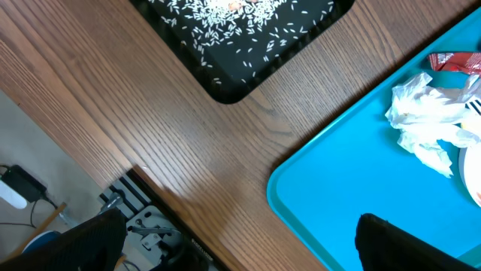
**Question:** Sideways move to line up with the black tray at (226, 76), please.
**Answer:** For the black tray at (226, 76): 1.8 centimeters to the left.

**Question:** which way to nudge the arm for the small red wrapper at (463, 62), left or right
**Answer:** Right, judging by the image.

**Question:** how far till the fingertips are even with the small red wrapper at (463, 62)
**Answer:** 21.6 centimeters more.

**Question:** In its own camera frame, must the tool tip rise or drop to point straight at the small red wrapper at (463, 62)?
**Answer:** Needs to go up.

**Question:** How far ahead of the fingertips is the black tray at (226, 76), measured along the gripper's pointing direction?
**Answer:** About 23.2 centimeters along the axis.

